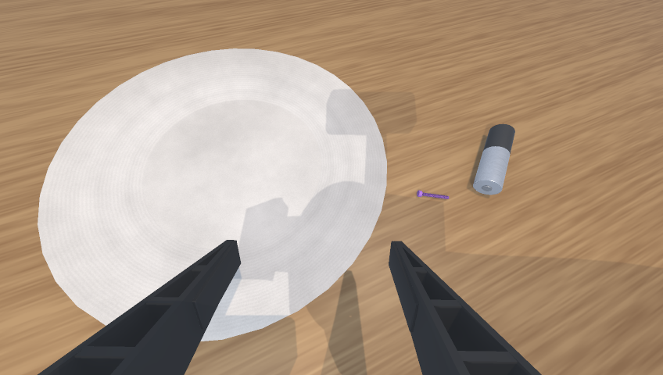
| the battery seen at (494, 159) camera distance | 19.5 cm. |
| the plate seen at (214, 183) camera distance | 18.6 cm. |
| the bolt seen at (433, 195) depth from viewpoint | 19.4 cm. |
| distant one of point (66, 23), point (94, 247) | Point (66, 23). |
